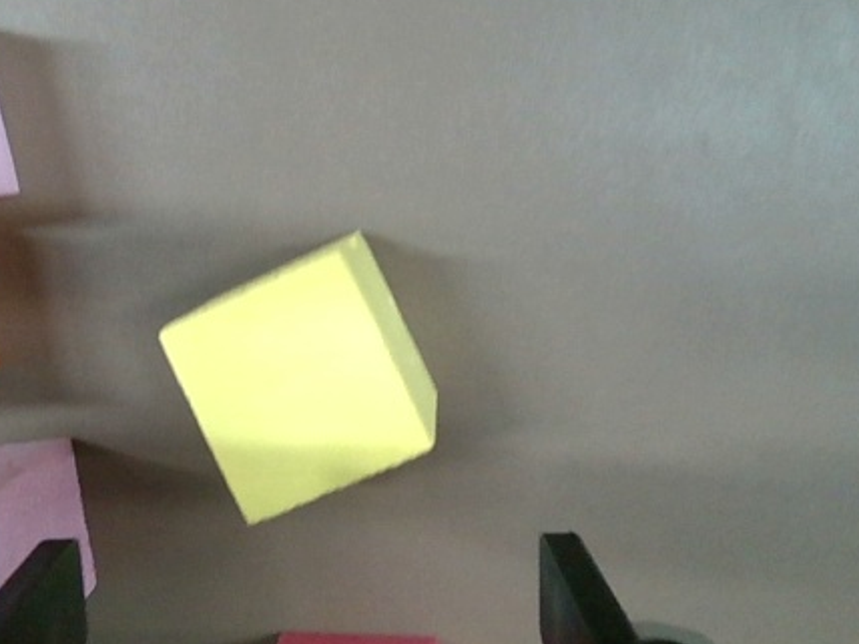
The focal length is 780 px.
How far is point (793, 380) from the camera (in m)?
0.260
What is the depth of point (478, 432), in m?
0.273
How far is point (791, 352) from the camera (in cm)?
25.9
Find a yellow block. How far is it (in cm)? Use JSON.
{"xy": [300, 368], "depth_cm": 21.8}
